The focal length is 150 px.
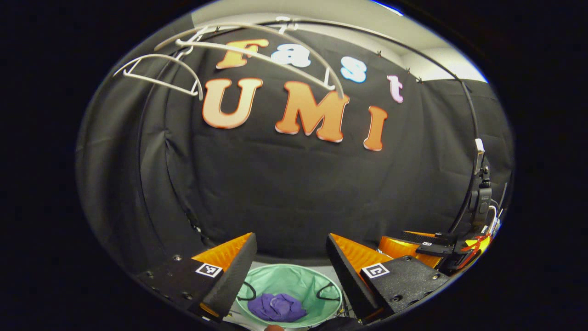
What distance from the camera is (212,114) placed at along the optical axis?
2.175 feet

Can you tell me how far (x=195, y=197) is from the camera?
2.633 feet

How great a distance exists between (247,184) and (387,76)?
112.0cm

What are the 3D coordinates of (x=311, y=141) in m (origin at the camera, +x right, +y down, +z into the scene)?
(0.090, -0.144, 0.710)

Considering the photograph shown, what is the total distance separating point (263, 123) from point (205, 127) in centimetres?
34.1

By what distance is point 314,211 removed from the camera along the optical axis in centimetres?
81.6

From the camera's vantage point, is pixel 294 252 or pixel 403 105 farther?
pixel 294 252

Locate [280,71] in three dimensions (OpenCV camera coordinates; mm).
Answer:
(-66, -569, 616)

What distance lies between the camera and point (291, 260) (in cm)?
92.1

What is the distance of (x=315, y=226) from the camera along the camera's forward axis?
0.847 m

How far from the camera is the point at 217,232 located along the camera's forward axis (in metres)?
0.864

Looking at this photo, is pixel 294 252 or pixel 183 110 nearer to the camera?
pixel 183 110

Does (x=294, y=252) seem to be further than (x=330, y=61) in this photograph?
Yes

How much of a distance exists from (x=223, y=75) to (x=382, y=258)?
95.1 cm

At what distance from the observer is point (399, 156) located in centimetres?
67.5

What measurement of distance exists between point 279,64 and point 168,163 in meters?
0.896

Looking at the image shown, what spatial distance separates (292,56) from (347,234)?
128.6cm

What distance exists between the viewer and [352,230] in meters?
0.832

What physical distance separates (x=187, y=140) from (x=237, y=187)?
45.2 cm

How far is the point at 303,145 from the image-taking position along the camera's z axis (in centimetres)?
71.7

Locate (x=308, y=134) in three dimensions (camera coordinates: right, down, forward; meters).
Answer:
(0.076, -0.183, 0.704)
